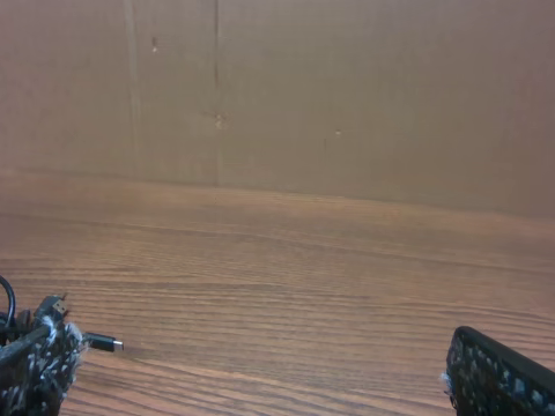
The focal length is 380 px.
Input: What distance is the spot at pixel (x=93, y=166) from the camera at, in millimeters? Digits only.
Output: 669
Input: Estimate how far the spot at pixel (x=471, y=39) lies from the spot at pixel (x=161, y=208) in the physical scene. [millimeters] Digits only.
Output: 503
Input: Check whether the spot at pixel (x=397, y=325) lies at a greater depth than the spot at pixel (x=471, y=39). Answer yes or no.
Output: No.
Input: Please tell me the depth of the spot at pixel (x=60, y=45) as seen from the camera. [millimeters] Digits only.
Output: 586
Input: Which lies at the greater depth: the spot at pixel (x=161, y=208) or the spot at pixel (x=120, y=378)?
Output: spot at pixel (x=161, y=208)
Input: What depth would a depth sensor at the camera report for the spot at pixel (x=487, y=80), in millimeters? Digits only.
Output: 541
Input: Taking depth into account, what's the distance between the spot at pixel (x=397, y=325) and the spot at pixel (x=487, y=80), in millimeters? Digits only.
Output: 391
